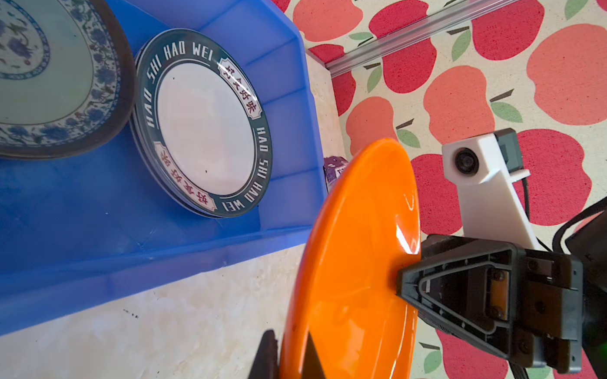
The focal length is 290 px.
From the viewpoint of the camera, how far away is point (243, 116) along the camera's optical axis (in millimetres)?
351

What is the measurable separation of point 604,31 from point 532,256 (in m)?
0.655

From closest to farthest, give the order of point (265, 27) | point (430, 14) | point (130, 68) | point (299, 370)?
1. point (299, 370)
2. point (130, 68)
3. point (265, 27)
4. point (430, 14)

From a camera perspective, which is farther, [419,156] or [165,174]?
[419,156]

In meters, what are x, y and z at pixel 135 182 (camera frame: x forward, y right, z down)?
(0.235, -0.141, -0.006)

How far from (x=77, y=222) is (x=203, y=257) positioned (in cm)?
10.1

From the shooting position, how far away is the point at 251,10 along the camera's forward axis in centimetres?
29.8

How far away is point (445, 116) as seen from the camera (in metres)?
0.710

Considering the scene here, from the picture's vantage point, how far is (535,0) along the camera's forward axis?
625 mm

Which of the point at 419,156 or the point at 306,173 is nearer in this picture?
the point at 306,173

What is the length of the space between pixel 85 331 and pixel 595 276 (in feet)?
1.193

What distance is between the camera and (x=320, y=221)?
9.4 centimetres

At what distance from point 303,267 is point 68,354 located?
196 mm

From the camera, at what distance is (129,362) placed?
21.5cm

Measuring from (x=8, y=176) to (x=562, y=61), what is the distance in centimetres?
86.4

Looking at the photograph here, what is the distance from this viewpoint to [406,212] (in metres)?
0.184

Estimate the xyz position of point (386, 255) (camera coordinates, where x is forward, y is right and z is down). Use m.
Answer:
(0.178, 0.048, 0.036)

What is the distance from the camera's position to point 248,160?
1.123 feet

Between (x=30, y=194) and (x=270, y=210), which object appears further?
(x=270, y=210)

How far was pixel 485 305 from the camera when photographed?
200 mm

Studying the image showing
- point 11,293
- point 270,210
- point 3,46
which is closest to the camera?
point 11,293

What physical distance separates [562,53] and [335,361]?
768 mm

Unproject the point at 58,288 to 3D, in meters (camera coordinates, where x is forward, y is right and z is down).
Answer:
(0.107, -0.094, 0.035)
